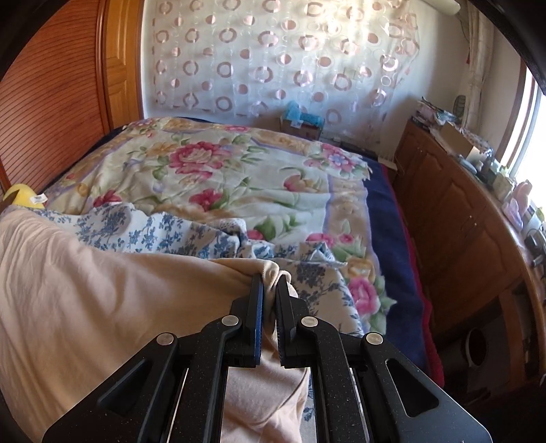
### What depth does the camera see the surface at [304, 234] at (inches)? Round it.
It's 23 inches away.

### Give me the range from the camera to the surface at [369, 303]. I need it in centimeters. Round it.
Roughly 46 centimeters from the viewpoint.

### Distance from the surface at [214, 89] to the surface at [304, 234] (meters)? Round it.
Straight line: 1.57 meters.

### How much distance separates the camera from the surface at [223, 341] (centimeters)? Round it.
7 centimeters from the camera.

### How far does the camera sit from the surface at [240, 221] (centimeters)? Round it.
The camera is 51 centimeters from the surface at [240, 221].

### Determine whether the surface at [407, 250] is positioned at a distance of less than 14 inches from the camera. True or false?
False

